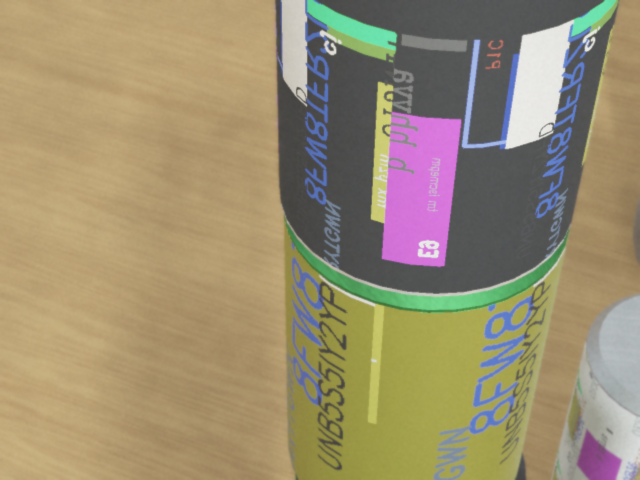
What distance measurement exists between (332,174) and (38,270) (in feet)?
1.341

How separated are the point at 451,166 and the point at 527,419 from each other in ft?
0.414

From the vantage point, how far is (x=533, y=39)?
23.0 centimetres

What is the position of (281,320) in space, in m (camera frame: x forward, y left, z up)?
(0.617, 0.020, -0.041)

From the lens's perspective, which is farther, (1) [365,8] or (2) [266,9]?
(2) [266,9]

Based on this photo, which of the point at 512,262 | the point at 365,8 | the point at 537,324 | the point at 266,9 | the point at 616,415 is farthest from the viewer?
the point at 266,9

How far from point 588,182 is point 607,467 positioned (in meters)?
0.270

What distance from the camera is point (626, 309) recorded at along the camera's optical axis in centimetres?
46.0

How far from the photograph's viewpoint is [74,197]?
2.236 ft

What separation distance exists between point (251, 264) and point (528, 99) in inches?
16.30

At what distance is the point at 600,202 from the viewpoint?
0.682 meters

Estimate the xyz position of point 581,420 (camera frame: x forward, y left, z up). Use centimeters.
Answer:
(46.2, -10.0, -6.9)

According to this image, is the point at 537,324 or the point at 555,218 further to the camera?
the point at 537,324

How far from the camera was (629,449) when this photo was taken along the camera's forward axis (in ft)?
1.453

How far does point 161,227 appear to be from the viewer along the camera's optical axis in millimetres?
665

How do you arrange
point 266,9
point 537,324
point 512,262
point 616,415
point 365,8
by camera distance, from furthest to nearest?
point 266,9 > point 616,415 > point 537,324 > point 512,262 > point 365,8

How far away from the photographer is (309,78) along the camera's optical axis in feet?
0.825

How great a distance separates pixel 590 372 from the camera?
0.445m

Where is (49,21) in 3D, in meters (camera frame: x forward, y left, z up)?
(0.805, 0.181, 0.146)

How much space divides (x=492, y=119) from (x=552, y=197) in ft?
0.116

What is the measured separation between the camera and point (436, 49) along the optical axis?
0.751 ft

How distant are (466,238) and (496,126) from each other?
3.1 cm

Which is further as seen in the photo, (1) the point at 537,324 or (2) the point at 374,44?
(1) the point at 537,324
